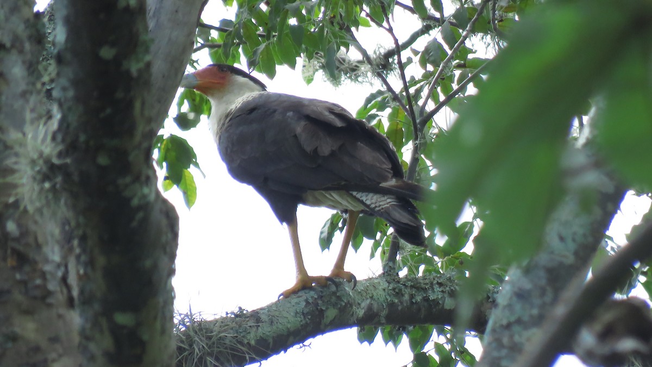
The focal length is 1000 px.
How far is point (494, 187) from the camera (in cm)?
73.2
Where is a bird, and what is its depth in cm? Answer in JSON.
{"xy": [306, 160], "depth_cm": 184.4}
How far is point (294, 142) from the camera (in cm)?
188.2
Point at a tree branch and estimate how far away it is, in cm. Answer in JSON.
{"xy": [323, 318], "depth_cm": 159.5}
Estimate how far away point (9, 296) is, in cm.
109.4
